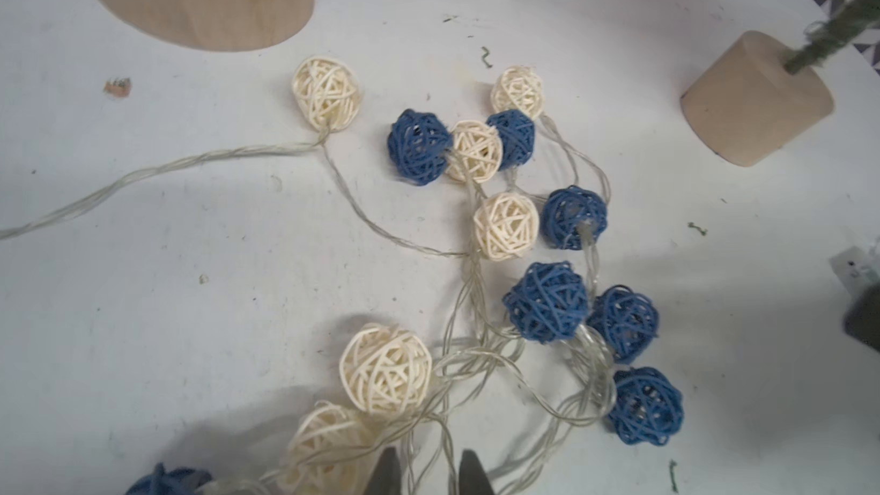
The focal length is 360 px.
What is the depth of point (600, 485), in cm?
14.5
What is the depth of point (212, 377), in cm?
12.4
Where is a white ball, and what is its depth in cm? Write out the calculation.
Position in the image: (387, 360)
Edges: (340, 360), (429, 381)
Size in the image = sqrt((429 - 340)^2 + (381 - 360)^2) = 91 px
True size ≈ 3.0 cm
Distance = focal length * true size / size in the image = 360 * 3.0 / 91 = 11.9 cm
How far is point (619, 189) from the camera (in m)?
0.23
